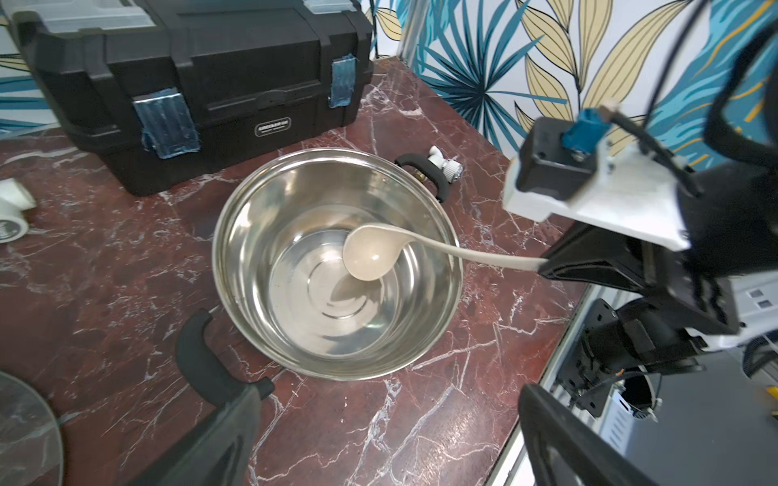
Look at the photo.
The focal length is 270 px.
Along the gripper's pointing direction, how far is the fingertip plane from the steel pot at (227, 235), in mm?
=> 177mm
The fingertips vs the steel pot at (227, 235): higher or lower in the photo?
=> Lower
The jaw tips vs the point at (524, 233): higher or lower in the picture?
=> Lower
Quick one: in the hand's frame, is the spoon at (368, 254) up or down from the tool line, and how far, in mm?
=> Down 92mm
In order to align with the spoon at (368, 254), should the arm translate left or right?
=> Left
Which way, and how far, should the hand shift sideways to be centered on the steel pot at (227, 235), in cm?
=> Left 15.7cm
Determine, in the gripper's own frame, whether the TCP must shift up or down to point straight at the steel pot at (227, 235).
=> Down
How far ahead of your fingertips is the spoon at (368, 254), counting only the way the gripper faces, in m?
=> 0.256m
